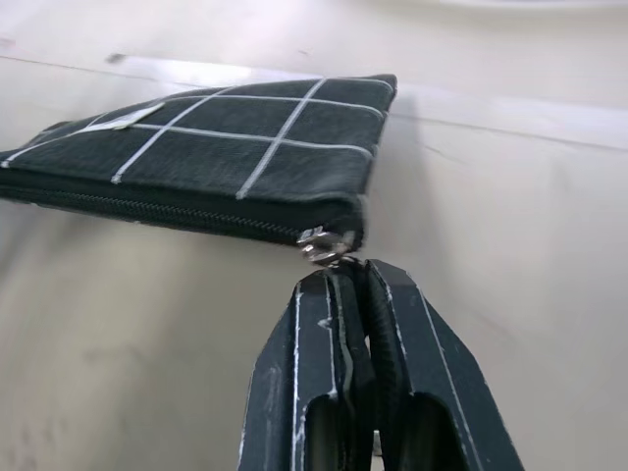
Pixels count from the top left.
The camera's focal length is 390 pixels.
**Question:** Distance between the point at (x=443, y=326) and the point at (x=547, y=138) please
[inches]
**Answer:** 6.0

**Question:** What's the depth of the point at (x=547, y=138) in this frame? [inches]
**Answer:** 7.0

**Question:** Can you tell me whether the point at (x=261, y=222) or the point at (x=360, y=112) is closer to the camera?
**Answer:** point at (x=261, y=222)

